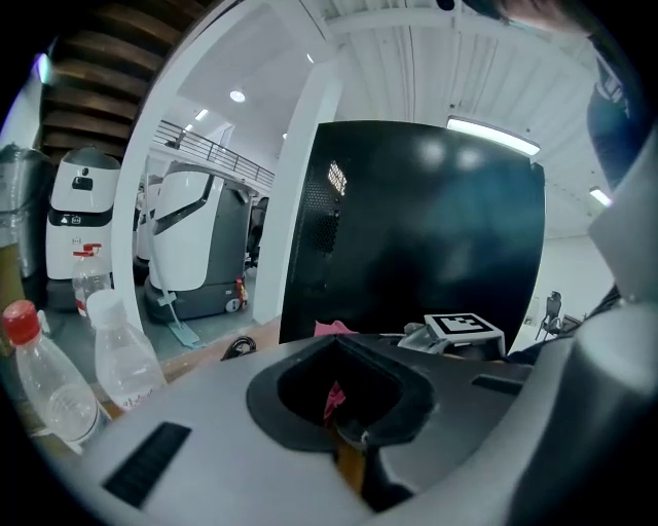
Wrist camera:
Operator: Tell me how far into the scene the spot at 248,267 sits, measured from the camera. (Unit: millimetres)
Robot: Depth: 2358 millimetres.
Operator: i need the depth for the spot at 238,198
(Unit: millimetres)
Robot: 1027 millimetres from the camera.
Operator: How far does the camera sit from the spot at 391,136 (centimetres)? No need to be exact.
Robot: 18 centimetres.
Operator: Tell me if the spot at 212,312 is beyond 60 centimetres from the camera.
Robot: Yes
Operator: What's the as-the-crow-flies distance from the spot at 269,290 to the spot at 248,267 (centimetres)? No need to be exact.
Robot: Around 154 centimetres, point to point.
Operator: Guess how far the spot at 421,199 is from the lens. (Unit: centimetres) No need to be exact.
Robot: It's about 19 centimetres away.
